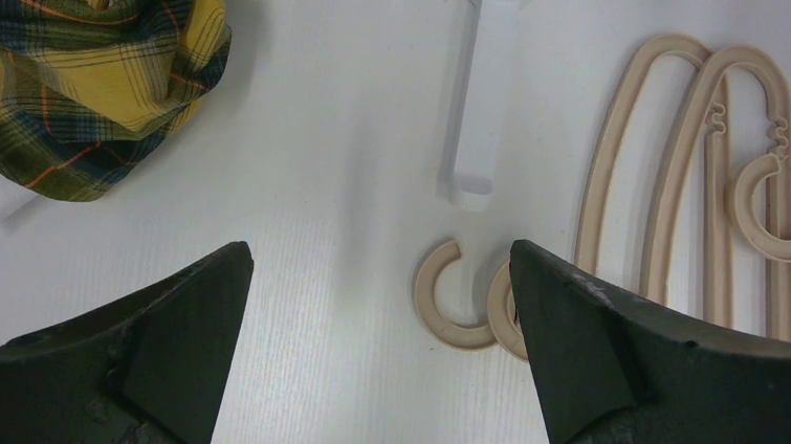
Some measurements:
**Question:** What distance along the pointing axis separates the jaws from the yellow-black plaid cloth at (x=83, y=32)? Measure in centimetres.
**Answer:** roughly 13.7 cm

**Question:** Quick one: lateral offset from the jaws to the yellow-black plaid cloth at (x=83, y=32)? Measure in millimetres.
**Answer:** left 157 mm

